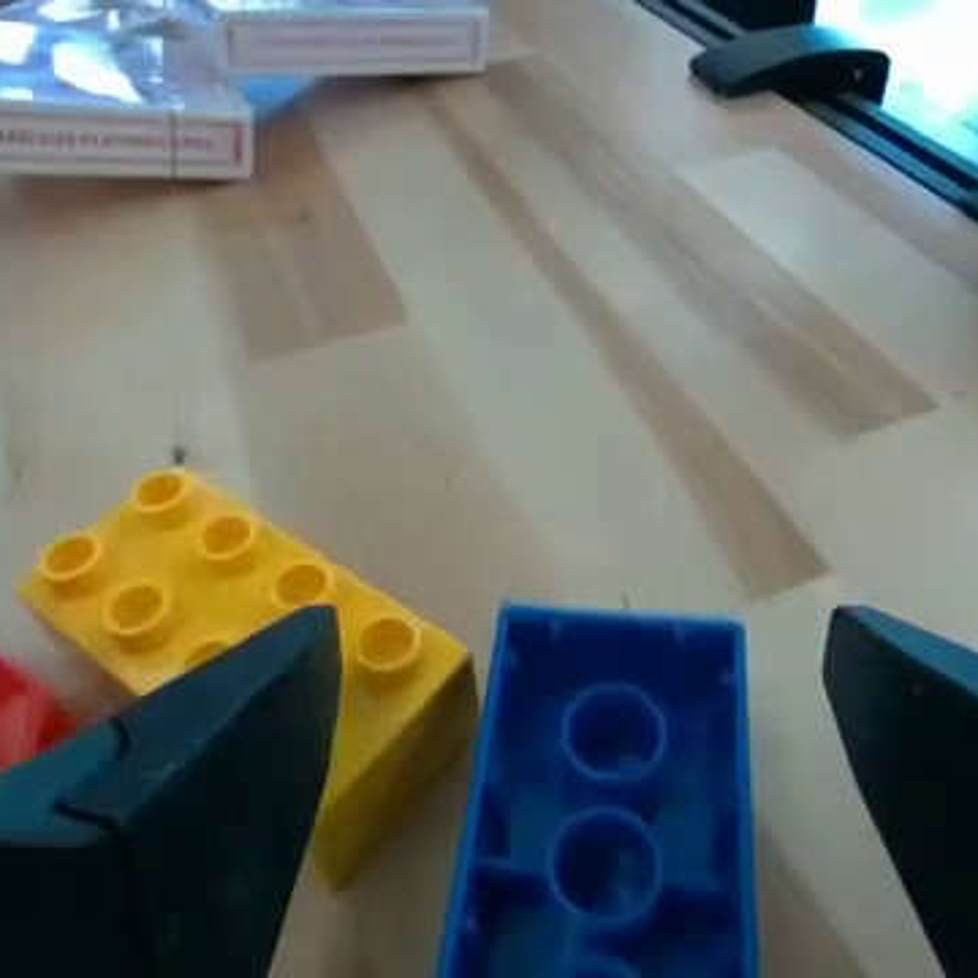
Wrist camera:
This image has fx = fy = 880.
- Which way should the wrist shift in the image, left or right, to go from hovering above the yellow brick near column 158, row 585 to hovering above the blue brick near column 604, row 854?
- right
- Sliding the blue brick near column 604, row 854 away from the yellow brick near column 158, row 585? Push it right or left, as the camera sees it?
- right
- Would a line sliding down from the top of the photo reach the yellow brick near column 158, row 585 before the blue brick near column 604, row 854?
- yes
